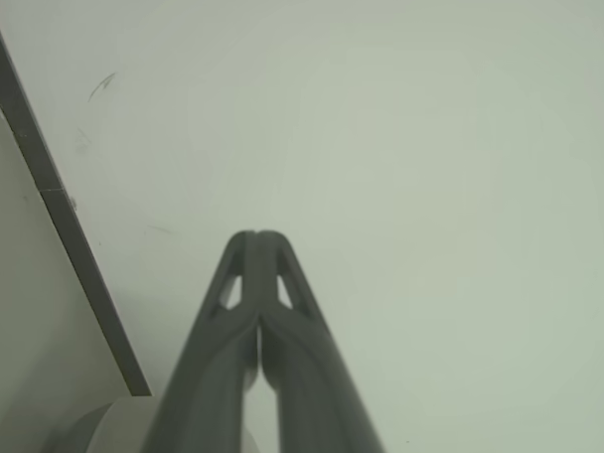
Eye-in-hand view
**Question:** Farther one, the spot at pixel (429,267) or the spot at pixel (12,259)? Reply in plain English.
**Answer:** The spot at pixel (429,267) lies farther out.

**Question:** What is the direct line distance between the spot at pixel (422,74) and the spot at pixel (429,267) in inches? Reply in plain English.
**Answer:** About 13.2 in.

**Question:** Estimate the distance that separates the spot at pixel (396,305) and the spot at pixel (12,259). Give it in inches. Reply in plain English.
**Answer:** They're about 24.9 in apart.

